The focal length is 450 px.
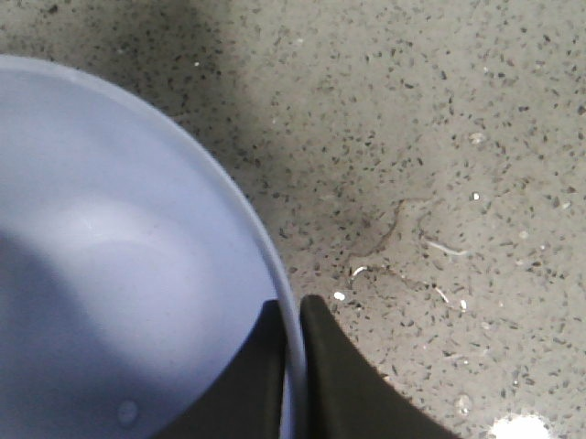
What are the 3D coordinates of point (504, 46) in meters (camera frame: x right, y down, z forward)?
(0.077, -0.061, 0.168)

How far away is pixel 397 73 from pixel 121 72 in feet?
0.36

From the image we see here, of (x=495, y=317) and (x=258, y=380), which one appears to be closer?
(x=258, y=380)

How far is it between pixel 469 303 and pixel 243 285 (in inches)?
3.21

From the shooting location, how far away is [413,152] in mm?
169

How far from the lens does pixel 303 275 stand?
170 mm

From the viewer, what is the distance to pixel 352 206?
0.17 meters

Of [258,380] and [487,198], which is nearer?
[258,380]

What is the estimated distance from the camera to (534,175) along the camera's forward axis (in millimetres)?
163

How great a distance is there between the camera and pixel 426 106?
0.557ft

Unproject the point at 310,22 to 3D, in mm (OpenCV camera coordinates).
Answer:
(6, -74, 177)

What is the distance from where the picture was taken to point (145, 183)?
0.15 m

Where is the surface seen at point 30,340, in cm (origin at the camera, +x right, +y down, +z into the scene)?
(-9.6, 4.7, 16.4)

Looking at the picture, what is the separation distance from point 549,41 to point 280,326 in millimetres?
147

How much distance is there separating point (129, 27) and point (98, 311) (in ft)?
0.37

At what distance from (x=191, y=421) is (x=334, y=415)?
2.1 centimetres

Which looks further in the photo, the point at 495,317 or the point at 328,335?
the point at 495,317

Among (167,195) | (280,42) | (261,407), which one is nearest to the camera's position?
(261,407)

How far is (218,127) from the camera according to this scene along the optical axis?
0.584 ft

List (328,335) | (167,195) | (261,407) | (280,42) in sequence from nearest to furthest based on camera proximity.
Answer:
1. (261,407)
2. (328,335)
3. (167,195)
4. (280,42)

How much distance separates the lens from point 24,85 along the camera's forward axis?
118 mm

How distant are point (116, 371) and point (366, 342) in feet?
0.30

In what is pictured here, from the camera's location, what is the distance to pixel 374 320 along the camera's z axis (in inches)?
6.55
